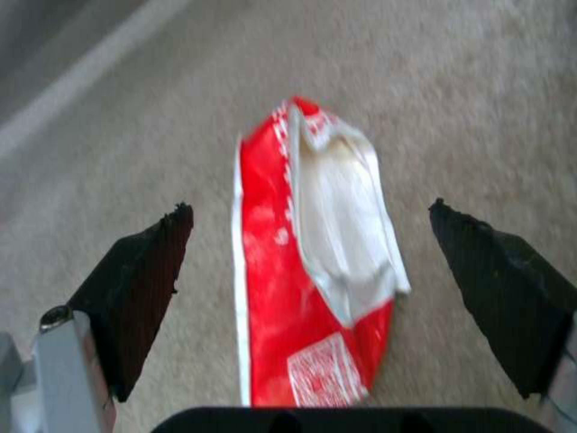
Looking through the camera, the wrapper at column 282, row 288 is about 15.6 cm away.
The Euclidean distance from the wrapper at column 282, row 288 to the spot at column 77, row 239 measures 19.9 cm.
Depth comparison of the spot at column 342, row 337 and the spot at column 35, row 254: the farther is the spot at column 35, row 254.
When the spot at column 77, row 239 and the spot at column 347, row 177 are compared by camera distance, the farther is the spot at column 77, row 239.
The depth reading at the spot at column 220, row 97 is 23.8 cm.
